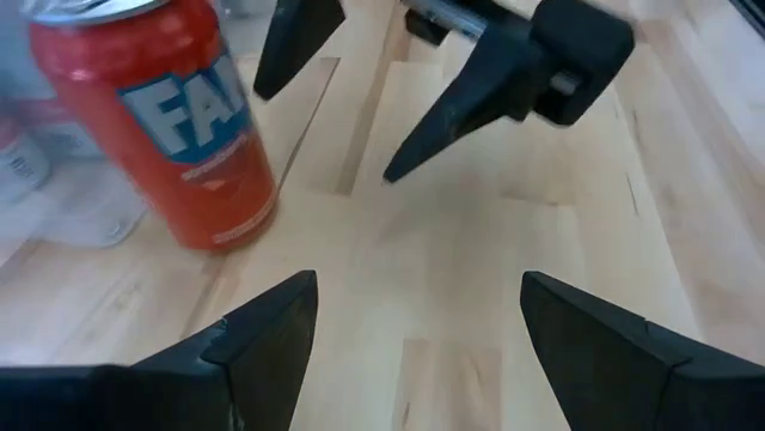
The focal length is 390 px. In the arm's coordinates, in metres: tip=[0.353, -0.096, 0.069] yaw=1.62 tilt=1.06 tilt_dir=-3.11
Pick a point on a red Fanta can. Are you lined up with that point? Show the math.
Red Fanta can: pixel (134, 58)
Spot straight below the gripper: (406, 378)
Gap right in the picture ≈ -0.099 m
Gap up in the picture ≈ 0.075 m
Picture right, in the arm's axes = (cos(yaw), sin(yaw)) = (cos(1.62), sin(1.62)) = (-0.049, 0.999)
Picture up, in the arm's axes = (-sin(yaw), cos(yaw)) = (-0.999, -0.049)
Move = gap right · picture right + gap up · picture up = -0.099 · (-0.049, 0.999) + 0.075 · (-0.999, -0.049) = (-0.070, -0.103) m
New position = tip + move = (0.353, -0.096) + (-0.070, -0.103) = (0.283, -0.199) m
Length of the move = √((-0.070)² + (-0.103)²) = 0.125 m
Lined up (within 0.02 m)? 0.125 ≥ 0.02, so no
